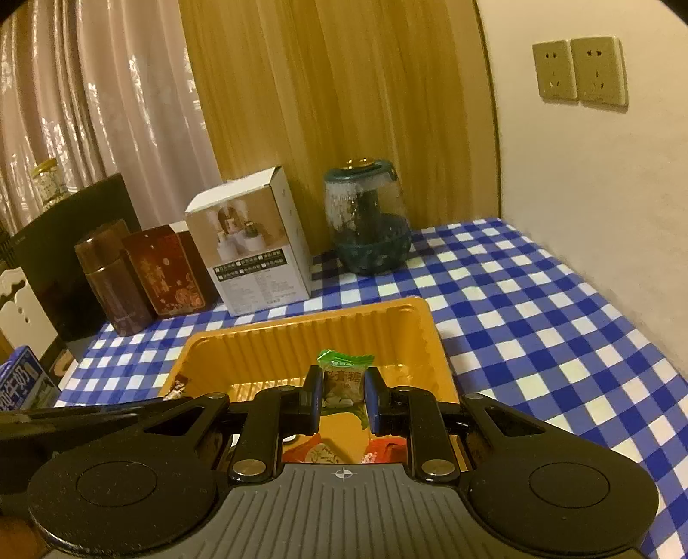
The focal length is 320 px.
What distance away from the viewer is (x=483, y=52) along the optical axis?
416 mm

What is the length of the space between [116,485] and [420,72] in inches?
23.65

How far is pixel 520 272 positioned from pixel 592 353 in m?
0.183

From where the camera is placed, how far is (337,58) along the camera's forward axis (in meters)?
0.417

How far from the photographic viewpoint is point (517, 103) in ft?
1.340

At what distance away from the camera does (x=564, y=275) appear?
1.281 ft

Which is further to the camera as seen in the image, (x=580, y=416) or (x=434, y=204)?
(x=434, y=204)

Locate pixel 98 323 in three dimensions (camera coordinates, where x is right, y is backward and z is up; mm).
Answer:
(-680, -702, -73)

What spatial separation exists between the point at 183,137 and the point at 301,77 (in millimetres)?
1061

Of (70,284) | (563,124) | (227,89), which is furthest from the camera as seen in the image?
(70,284)

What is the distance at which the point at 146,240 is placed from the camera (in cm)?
43.8

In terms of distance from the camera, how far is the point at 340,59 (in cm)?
41.8

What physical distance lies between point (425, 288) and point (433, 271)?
4.7 cm

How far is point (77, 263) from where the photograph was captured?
60.6cm

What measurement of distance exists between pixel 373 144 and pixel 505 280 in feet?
1.014

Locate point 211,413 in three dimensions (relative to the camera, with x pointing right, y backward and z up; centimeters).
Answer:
(-3.6, -7.8, -3.1)

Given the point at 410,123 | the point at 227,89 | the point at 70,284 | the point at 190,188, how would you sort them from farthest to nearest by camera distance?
the point at 190,188, the point at 70,284, the point at 410,123, the point at 227,89

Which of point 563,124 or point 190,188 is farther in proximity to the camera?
point 190,188

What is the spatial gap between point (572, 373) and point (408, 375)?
0.590 ft

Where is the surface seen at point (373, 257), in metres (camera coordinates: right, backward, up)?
(0.044, -0.475, 0.059)

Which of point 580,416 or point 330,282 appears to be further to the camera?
point 330,282

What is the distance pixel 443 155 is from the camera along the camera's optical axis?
1.716 ft

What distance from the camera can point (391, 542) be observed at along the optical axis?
0.038 meters
